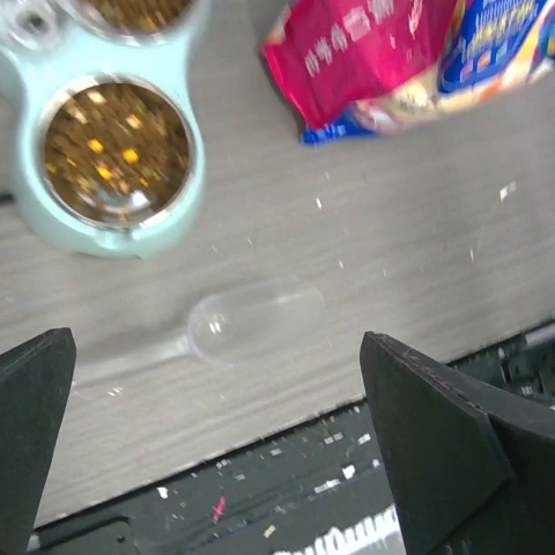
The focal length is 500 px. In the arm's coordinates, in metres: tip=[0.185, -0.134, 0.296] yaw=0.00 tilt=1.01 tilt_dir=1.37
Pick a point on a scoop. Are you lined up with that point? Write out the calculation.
Scoop: pixel (254, 317)
Where the gripper would land if lowered straight down: (119, 334)
Gap right in the image: about 0.120 m
Gap up in the image: about 0.015 m
Image right, in the arm's axes = (cos(yaw), sin(yaw)) = (cos(0.00), sin(0.00)) = (1.000, 0.000)
Image up, in the arm's axes = (-sin(yaw), cos(yaw)) = (0.000, 1.000)
Move = gap right * image right + gap up * image up = 0.120 * (1.000, 0.000) + 0.015 * (0.000, 1.000) = (0.120, 0.015) m
Goal = tip + move = (0.185, -0.134) + (0.120, 0.015) = (0.305, -0.119) m
Distance to move = sqrt(0.120^2 + 0.015^2) = 0.121 m
Lined up (within 0.02 m)? 0.121 >= 0.02, so no
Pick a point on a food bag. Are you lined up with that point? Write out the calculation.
Food bag: pixel (383, 64)
Where the gripper would land if lowered straight down: (119, 334)
Gap right in the image: about 0.175 m
Gap up in the image: about 0.199 m
Image right, in the arm's axes = (cos(yaw), sin(yaw)) = (cos(0.00), sin(0.00)) = (1.000, 0.000)
Image up, in the arm's axes = (-sin(yaw), cos(yaw)) = (0.000, 1.000)
Move = gap right * image right + gap up * image up = 0.175 * (1.000, 0.000) + 0.199 * (0.000, 1.000) = (0.175, 0.199) m
Goal = tip + move = (0.185, -0.134) + (0.175, 0.199) = (0.360, 0.065) m
Distance to move = sqrt(0.175^2 + 0.199^2) = 0.265 m
Lined up (within 0.02 m)? 0.265 >= 0.02, so no
